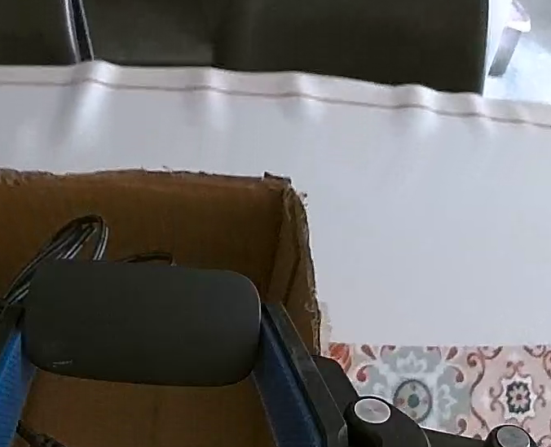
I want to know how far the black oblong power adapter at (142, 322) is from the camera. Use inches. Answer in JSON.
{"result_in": 3.8}
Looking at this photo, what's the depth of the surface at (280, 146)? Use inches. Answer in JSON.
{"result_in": 18.4}
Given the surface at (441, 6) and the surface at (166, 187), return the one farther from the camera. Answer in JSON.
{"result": "surface at (441, 6)"}
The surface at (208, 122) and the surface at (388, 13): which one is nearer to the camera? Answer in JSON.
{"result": "surface at (208, 122)"}
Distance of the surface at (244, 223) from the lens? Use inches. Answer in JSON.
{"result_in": 9.7}
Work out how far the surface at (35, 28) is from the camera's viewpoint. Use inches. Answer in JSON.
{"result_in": 20.5}
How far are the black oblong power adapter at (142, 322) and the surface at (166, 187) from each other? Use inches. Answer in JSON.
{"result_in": 5.4}
